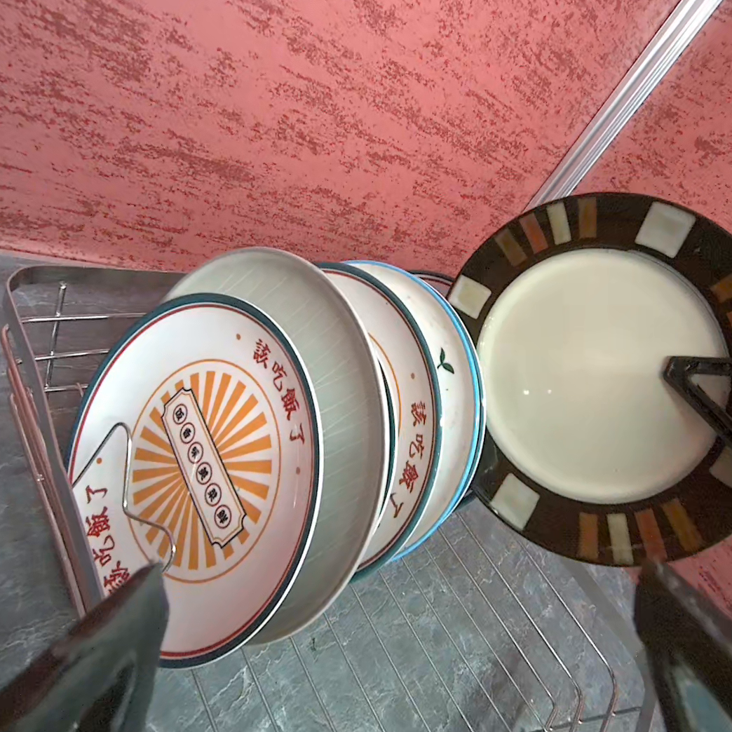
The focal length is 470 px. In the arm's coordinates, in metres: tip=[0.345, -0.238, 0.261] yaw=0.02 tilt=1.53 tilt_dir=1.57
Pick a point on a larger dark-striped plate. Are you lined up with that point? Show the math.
Larger dark-striped plate: at (571, 375)
Where the gripper would land if lowered vertically: below the image
Error right in the image ≈ 0.157 m
Error up in the image ≈ 0.211 m
Image right, in the arm's axes = (cos(yaw), sin(yaw)) = (cos(0.02), sin(0.02)) = (1.000, 0.020)
Image up, in the arm's axes = (-sin(yaw), cos(yaw)) = (-0.020, 1.000)
Move = error right × image right + error up × image up = 0.157 × (1.000, 0.020) + 0.211 × (-0.020, 1.000) = (0.153, 0.214) m
Target = tip + move = (0.345, -0.238) + (0.153, 0.214) = (0.498, -0.024) m
Length of the move = √(0.153² + 0.214²) = 0.263 m
Lined up (within 0.02 m)? 0.263 ≥ 0.02, so no
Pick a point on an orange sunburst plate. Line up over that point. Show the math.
Orange sunburst plate: at (200, 470)
Where the gripper would land if lowered vertically: below the image
Error right in the image ≈ -0.034 m
Error up in the image ≈ 0.137 m
Image right, in the arm's axes = (cos(yaw), sin(yaw)) = (cos(0.02), sin(0.02)) = (1.000, 0.020)
Image up, in the arm's axes = (-sin(yaw), cos(yaw)) = (-0.020, 1.000)
Move = error right × image right + error up × image up = -0.034 × (1.000, 0.020) + 0.137 × (-0.020, 1.000) = (-0.037, 0.136) m
Target = tip + move = (0.345, -0.238) + (-0.037, 0.136) = (0.308, -0.102) m
Length of the move = √((-0.037)² + 0.136²) = 0.141 m
Already lined up (within 0.02 m)? 0.141 ≥ 0.02, so no
